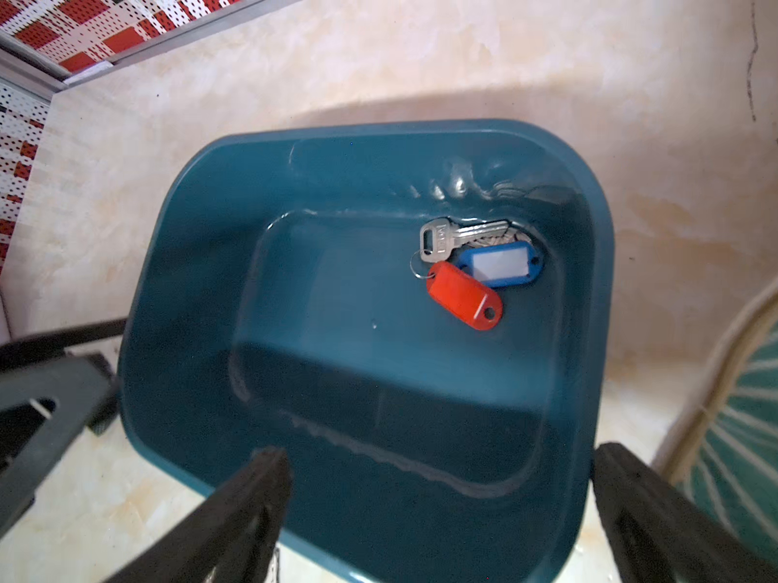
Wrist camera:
How much further along its pointing direction must the tool tip go to reach the level of the blue tag at (501, 264), in metres? Answer in a sentence.
Answer:
The blue tag at (501, 264) lies ahead of the gripper tips, along the gripper axis, by 0.097 m.
How much further along its pointing direction must the tool tip go to reach the level of the red tag at (465, 296), in metres? Answer in a sentence.
Answer:
The red tag at (465, 296) lies ahead of the gripper tips, along the gripper axis, by 0.091 m.
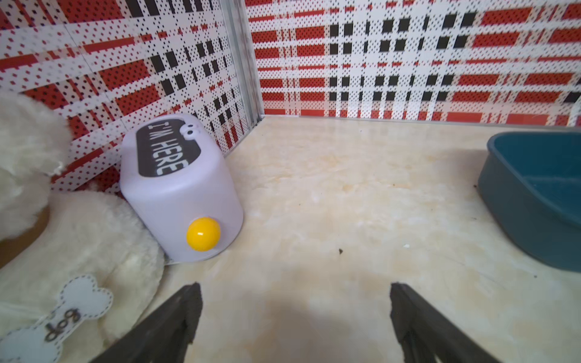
How much further along its pointing direction must the tool tip go to reach the level of the box at (527, 220), in metres? Answer in a sentence.
Answer:
The box at (527, 220) lies ahead of the gripper tips, along the gripper axis, by 0.100 m.
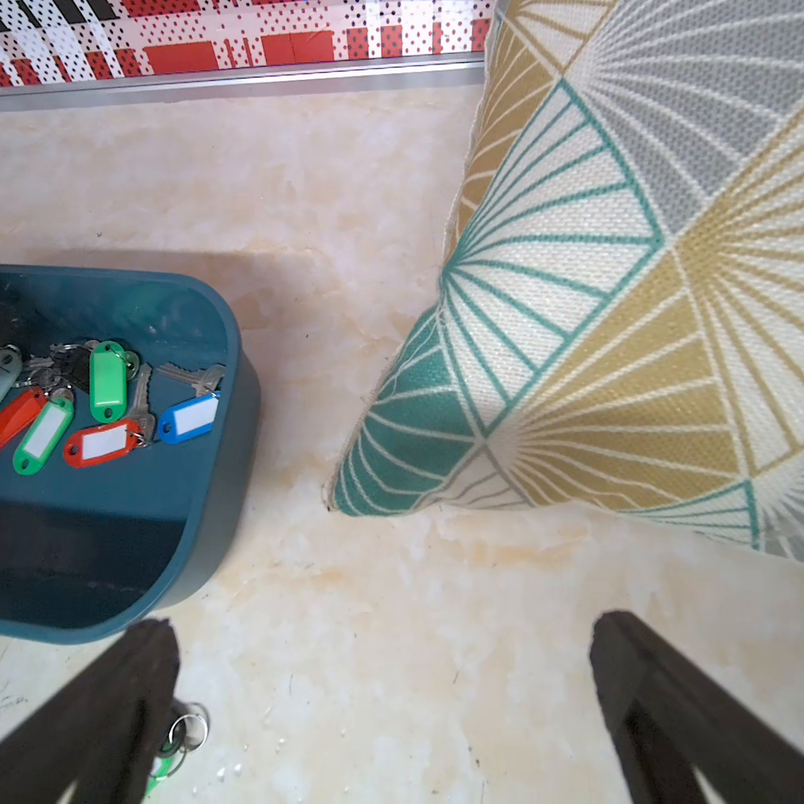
How much further along its pointing direction must the tool tip go to reach the level of the green-tagged key at (182, 731), in metres? Answer in a sentence.
Answer:
The green-tagged key at (182, 731) lies ahead of the gripper tips, along the gripper axis, by 0.065 m.
